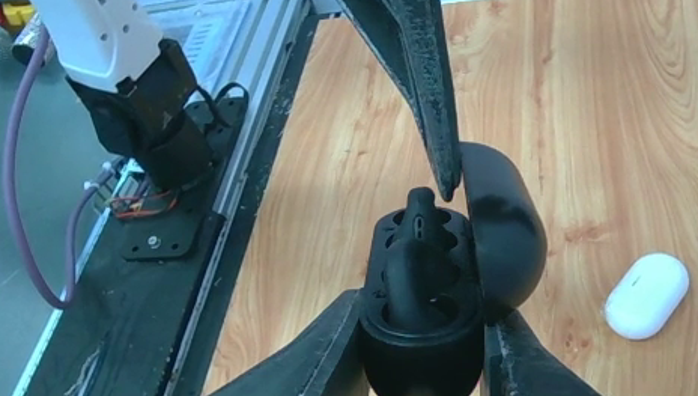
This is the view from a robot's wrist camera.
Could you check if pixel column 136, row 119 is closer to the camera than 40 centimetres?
No
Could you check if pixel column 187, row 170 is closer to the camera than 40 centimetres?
No
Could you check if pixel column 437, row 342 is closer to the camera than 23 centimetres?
Yes
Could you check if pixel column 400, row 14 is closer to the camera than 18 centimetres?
Yes
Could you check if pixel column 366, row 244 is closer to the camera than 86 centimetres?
Yes
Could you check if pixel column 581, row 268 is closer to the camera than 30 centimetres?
No
